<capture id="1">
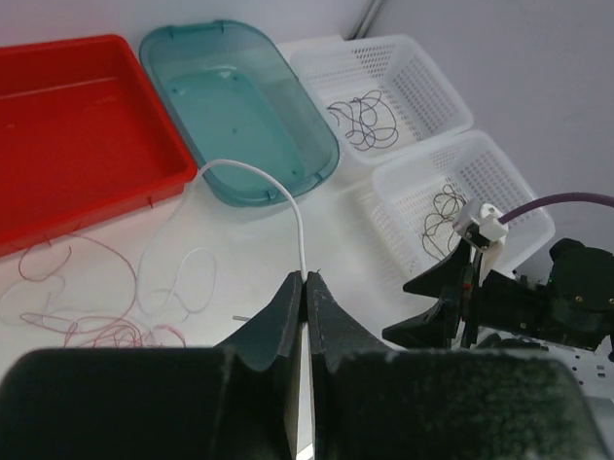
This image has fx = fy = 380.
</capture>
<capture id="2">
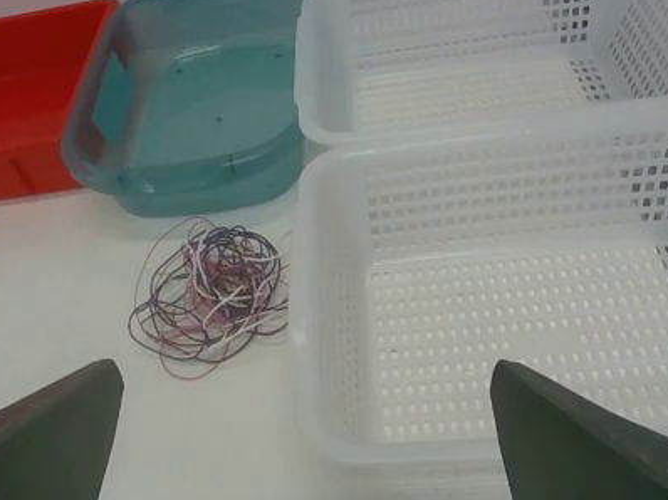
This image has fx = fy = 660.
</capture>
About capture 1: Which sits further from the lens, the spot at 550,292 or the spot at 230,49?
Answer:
the spot at 230,49
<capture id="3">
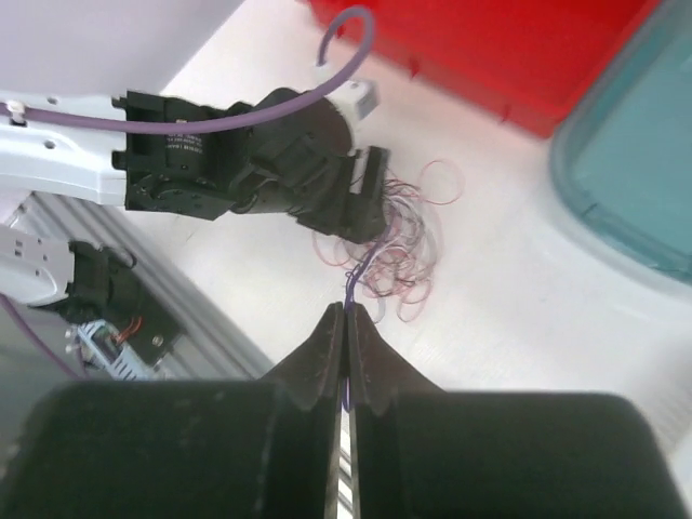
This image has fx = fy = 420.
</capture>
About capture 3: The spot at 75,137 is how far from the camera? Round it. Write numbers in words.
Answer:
twenty-seven centimetres
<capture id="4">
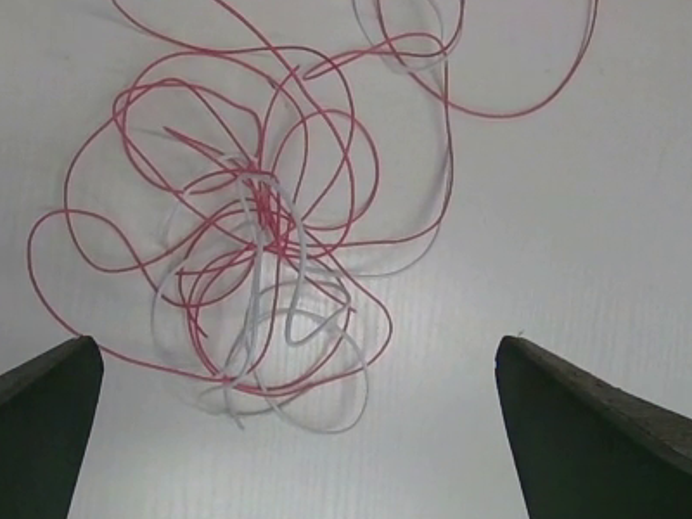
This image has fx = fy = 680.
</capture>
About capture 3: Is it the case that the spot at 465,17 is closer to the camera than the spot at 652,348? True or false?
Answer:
false
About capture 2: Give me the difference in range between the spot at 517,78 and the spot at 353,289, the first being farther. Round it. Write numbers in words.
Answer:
twenty centimetres
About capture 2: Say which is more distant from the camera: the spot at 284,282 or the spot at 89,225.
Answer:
the spot at 89,225
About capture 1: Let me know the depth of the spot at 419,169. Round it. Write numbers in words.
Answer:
seventy-seven centimetres
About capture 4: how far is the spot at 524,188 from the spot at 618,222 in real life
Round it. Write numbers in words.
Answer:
six centimetres
